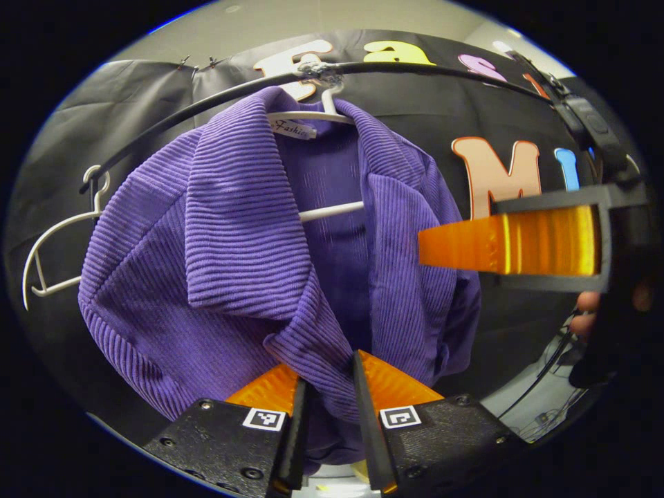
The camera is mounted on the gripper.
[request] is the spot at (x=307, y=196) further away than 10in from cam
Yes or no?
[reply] No
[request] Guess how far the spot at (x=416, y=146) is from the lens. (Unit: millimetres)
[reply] Approximately 214mm.
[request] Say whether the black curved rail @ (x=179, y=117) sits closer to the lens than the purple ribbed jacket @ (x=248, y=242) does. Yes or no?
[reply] No
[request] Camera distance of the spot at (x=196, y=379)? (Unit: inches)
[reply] It's about 3.3in away.
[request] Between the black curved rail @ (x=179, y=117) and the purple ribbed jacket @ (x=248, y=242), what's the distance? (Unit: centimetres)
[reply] Close to 21.7cm.
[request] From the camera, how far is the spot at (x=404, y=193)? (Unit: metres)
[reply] Roughly 0.156m from the viewpoint.
